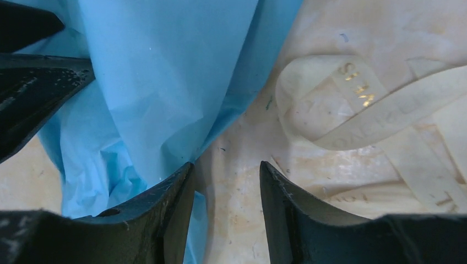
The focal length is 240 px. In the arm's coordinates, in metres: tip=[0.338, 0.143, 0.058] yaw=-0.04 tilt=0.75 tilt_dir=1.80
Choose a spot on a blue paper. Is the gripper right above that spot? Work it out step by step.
Blue paper: at (182, 53)
Spot straight below the gripper: (240, 152)
Offset right in the picture ≈ -0.021 m
Offset up in the picture ≈ 0.065 m
Picture right, in the arm's axes = (cos(yaw), sin(yaw)) = (cos(-0.04), sin(-0.04)) = (0.999, -0.040)
Picture up, in the arm's axes = (-sin(yaw), cos(yaw)) = (0.040, 0.999)
Move = offset right * picture right + offset up * picture up = -0.021 * (0.999, -0.040) + 0.065 * (0.040, 0.999) = (-0.018, 0.066) m
Goal = tip + move = (0.338, 0.143) + (-0.018, 0.066) = (0.320, 0.209) m
Length of the move = sqrt((-0.018)^2 + 0.066^2) = 0.068 m
Lined up (within 0.02 m)? 0.068 >= 0.02, so no
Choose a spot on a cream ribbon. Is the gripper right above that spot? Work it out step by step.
Cream ribbon: at (388, 112)
Spot straight below the gripper: (240, 152)
Offset right in the picture ≈ 0.100 m
Offset up in the picture ≈ 0.034 m
Picture right, in the arm's axes = (cos(yaw), sin(yaw)) = (cos(-0.04), sin(-0.04)) = (0.999, -0.040)
Picture up, in the arm's axes = (-sin(yaw), cos(yaw)) = (0.040, 0.999)
Move = offset right * picture right + offset up * picture up = 0.100 * (0.999, -0.040) + 0.034 * (0.040, 0.999) = (0.101, 0.030) m
Goal = tip + move = (0.338, 0.143) + (0.101, 0.030) = (0.439, 0.173) m
Length of the move = sqrt(0.101^2 + 0.030^2) = 0.105 m
Lined up (within 0.02 m)? 0.105 >= 0.02, so no
